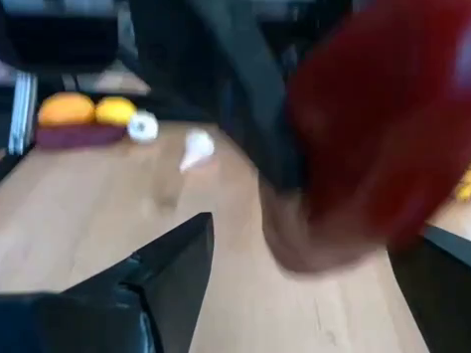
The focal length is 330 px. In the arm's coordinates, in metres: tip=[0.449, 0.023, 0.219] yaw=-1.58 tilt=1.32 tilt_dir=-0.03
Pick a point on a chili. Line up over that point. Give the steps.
Chili: at (395, 145)
Spot straight below the gripper: below the image
Offset right in the image ≈ 0.011 m
Offset up in the image ≈ -0.024 m (measured in the arm's xy plane; from this camera angle, the point appears above the landing spot)
Image right, in the arm's axes = (cos(yaw), sin(yaw)) = (cos(-1.58), sin(-1.58)) = (-0.009, -1.000)
Image up, in the arm's axes = (-sin(yaw), cos(yaw)) = (1.000, -0.009)
Move = offset right × image right + offset up × image up = 0.011 × (-0.009, -1.000) + (-0.024) × (1.000, -0.009) = (-0.024, -0.011) m
Goal = tip + move = (0.449, 0.023) + (-0.024, -0.011) = (0.425, 0.012) m
Length of the move = √((-0.024)² + (-0.011)²) = 0.026 m
Already lined up (within 0.02 m)? 0.026 ≥ 0.02, so no
